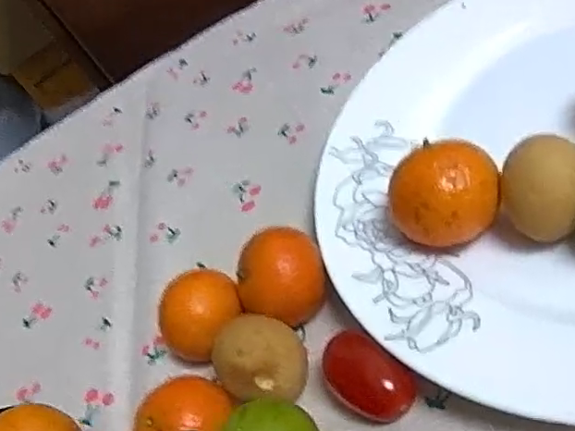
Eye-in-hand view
The red tomato near (368, 376) sits, compared with the white plate near (539, 350), to the left in the photo.
Horizontally in the image, the tan fruit near (259, 353) is, relative to the white plate near (539, 350), to the left.
